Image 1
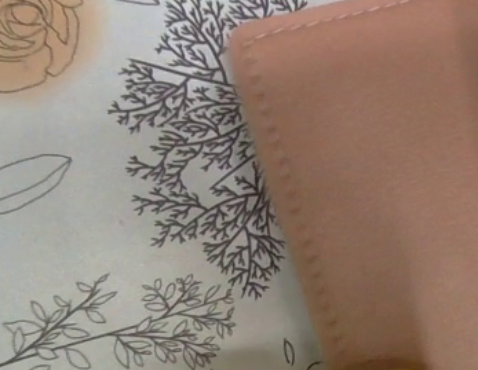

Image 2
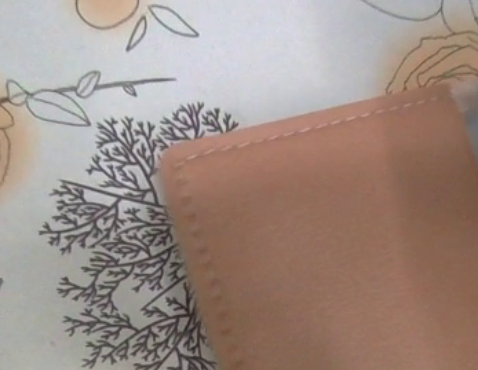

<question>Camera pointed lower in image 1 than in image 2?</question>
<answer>yes</answer>
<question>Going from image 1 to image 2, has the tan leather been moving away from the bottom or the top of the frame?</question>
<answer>the top</answer>
